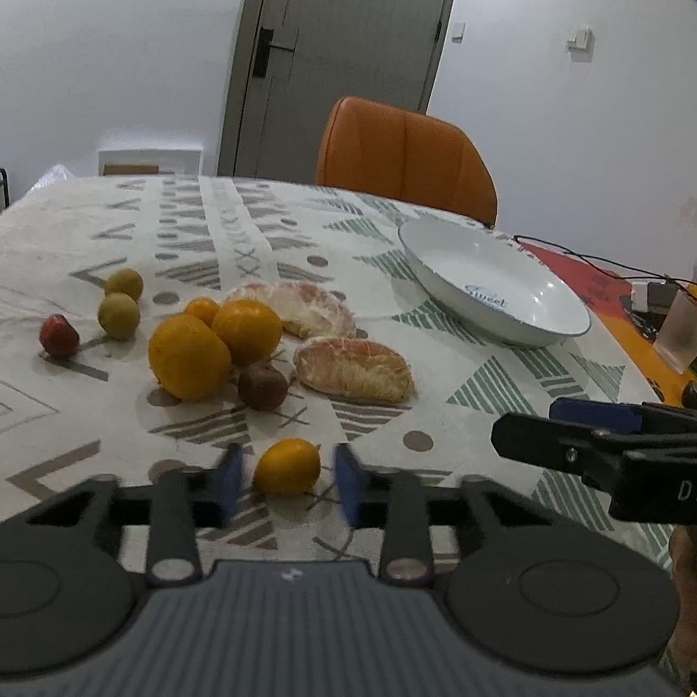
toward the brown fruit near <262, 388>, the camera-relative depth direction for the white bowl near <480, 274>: closer
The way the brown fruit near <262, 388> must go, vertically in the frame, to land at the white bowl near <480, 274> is up.
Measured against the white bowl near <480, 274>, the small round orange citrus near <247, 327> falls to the left in the image.
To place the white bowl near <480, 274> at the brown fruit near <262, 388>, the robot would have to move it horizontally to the left in the image.
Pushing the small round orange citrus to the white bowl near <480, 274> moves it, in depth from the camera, farther
